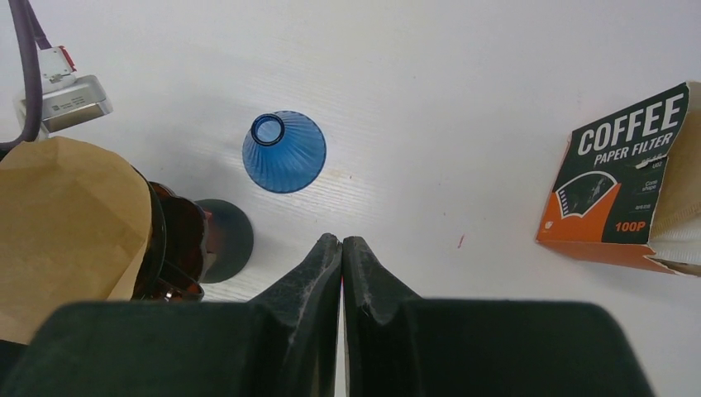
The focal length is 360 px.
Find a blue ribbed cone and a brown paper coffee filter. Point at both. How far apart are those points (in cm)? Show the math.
Blue ribbed cone: at (285, 177), depth ~ 38.3 cm
Brown paper coffee filter: at (73, 190), depth ~ 17.3 cm
Offset across the image ~ 7.0 cm
Depth offset = 38.3 - 17.3 = 21.0 cm
Distance = sqrt(offset across the image**2 + depth offset**2) = sqrt(7.0**2 + 21.0**2) = 22.1 cm
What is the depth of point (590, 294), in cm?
37.7
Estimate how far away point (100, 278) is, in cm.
16.9
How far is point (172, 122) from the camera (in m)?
0.413
